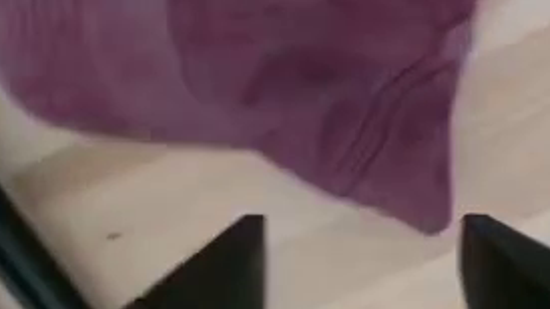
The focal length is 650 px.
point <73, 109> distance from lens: 31.3 cm
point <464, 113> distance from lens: 31.3 cm
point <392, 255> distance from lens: 35.0 cm
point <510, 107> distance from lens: 31.1 cm
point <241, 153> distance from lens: 32.8 cm
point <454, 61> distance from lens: 28.9 cm
